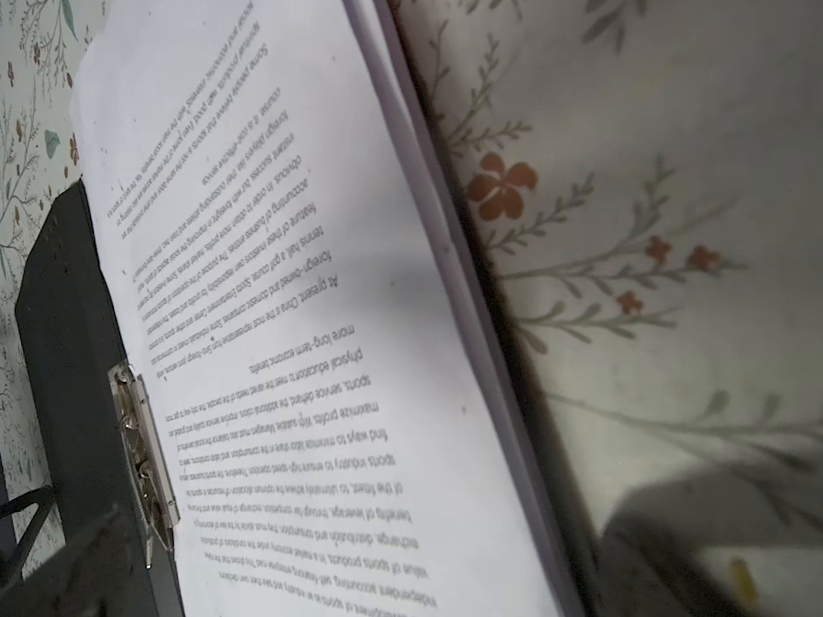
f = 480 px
Prompt: How far ahead along the tool axis is the metal spine clip from the TCP? Give it in metres.
Response: 0.108 m or so.

Prompt: side-to-side offset of the metal spine clip from fingertips
Give it in metres.
Response: Approximately 0.104 m to the left.

